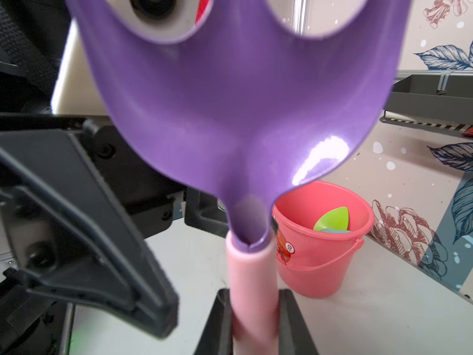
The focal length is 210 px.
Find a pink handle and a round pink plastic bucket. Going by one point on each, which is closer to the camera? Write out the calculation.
Pink handle: at (262, 341), depth ≈ 7.7 cm
Round pink plastic bucket: at (314, 257), depth ≈ 38.2 cm
Compare the depths: 7.7 < 38.2
Answer: pink handle
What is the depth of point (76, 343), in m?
0.35
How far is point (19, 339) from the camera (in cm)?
29.0
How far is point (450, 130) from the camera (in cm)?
35.3
